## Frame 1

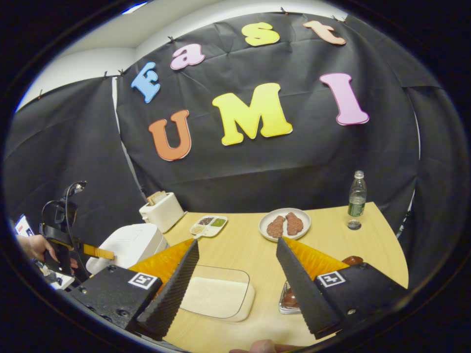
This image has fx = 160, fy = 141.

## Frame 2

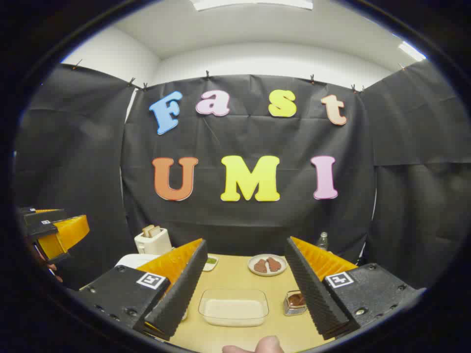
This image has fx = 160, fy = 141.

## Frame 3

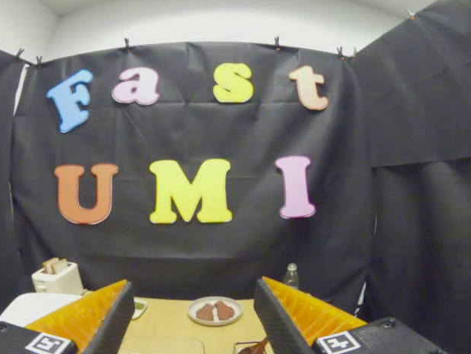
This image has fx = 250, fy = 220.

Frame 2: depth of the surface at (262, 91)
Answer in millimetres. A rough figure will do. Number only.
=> 978
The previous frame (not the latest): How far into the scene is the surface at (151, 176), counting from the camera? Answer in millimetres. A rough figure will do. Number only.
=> 944
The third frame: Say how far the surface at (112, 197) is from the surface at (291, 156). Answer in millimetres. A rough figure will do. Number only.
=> 837
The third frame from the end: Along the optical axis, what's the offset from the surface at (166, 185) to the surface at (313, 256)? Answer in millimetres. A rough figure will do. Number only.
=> -841
